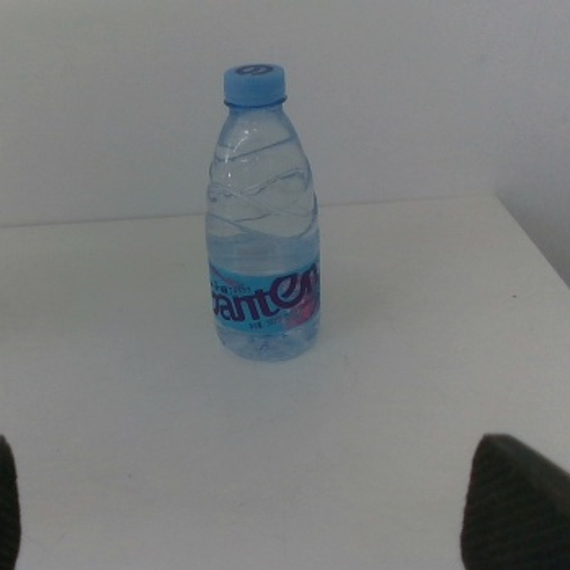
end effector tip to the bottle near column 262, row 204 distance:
28 centimetres
